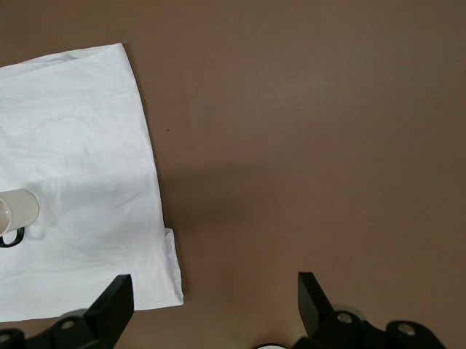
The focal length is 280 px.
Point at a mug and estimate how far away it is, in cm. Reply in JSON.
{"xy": [18, 203], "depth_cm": 59.7}
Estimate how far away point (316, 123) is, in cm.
59.0
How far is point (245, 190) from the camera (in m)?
0.63
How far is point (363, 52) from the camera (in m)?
0.56
